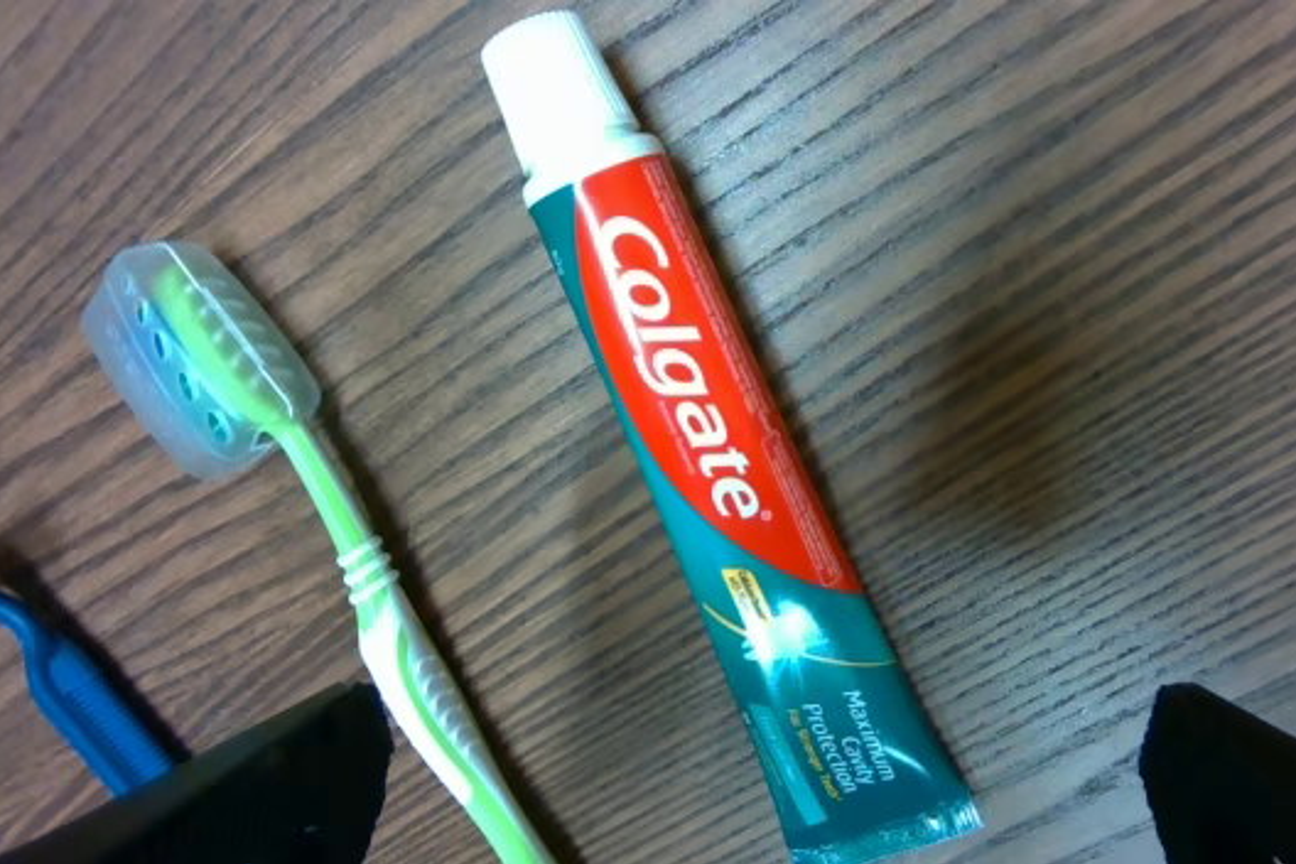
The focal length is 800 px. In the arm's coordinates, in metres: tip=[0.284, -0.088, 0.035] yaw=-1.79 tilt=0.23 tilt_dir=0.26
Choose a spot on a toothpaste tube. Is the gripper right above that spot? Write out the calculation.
Toothpaste tube: at (872, 798)
Spot straight below the gripper: (775, 620)
Offset right in the image: about 0.017 m
Offset up in the image: about -0.034 m
Image right, in the arm's axes = (cos(yaw), sin(yaw)) = (cos(-1.79), sin(-1.79)) = (-0.217, -0.976)
Image up, in the arm's axes = (-sin(yaw), cos(yaw)) = (0.976, -0.217)
Move = offset right * image right + offset up * image up = 0.017 * (-0.217, -0.976) + (-0.034) * (0.976, -0.217) = (-0.037, -0.009) m
Goal = tip + move = (0.284, -0.088) + (-0.037, -0.009) = (0.247, -0.097) m
Distance to move = sqrt((-0.037)^2 + (-0.009)^2) = 0.038 m
Lined up (within 0.02 m)? 0.038 >= 0.02, so no
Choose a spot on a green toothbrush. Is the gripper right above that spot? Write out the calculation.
Green toothbrush: at (207, 369)
Spot straight below the gripper: (775, 620)
Offset right in the image: about -0.093 m
Offset up in the image: about 0.038 m
Image right, in the arm's axes = (cos(yaw), sin(yaw)) = (cos(-1.79), sin(-1.79)) = (-0.217, -0.976)
Image up, in the arm's axes = (-sin(yaw), cos(yaw)) = (0.976, -0.217)
Move = offset right * image right + offset up * image up = -0.093 * (-0.217, -0.976) + 0.038 * (0.976, -0.217) = (0.057, 0.083) m
Goal = tip + move = (0.284, -0.088) + (0.057, 0.083) = (0.341, -0.005) m
Distance to move = sqrt(0.057^2 + 0.083^2) = 0.101 m
Lined up (within 0.02 m)? 0.101 >= 0.02, so no
